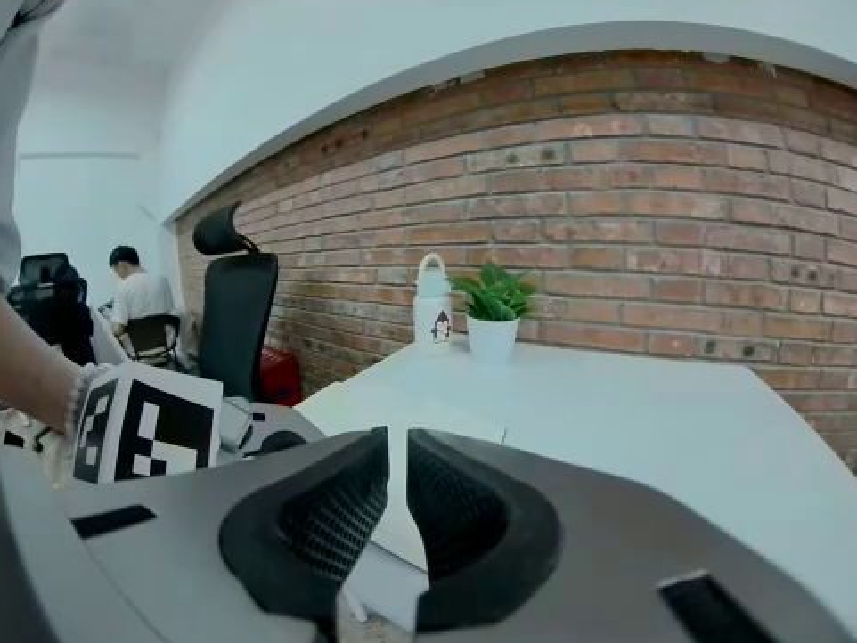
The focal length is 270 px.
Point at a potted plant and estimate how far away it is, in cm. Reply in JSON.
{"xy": [496, 296], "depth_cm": 49.4}
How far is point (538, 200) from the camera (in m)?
0.578
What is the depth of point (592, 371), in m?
0.464
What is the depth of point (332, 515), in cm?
7.0
